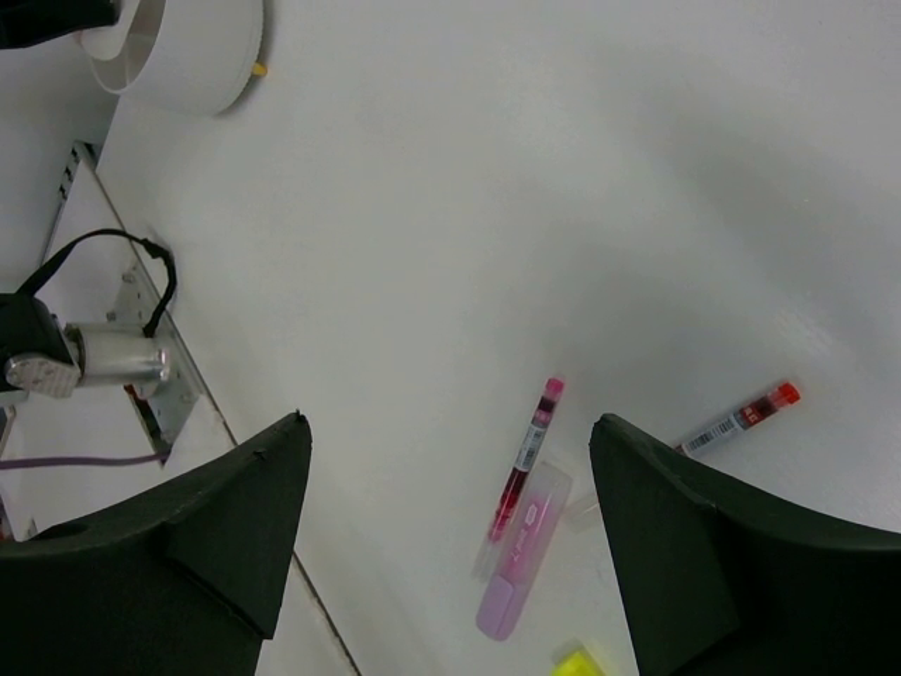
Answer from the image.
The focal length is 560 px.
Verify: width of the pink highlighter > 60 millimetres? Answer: no
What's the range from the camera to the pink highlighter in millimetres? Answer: approx. 325 millimetres
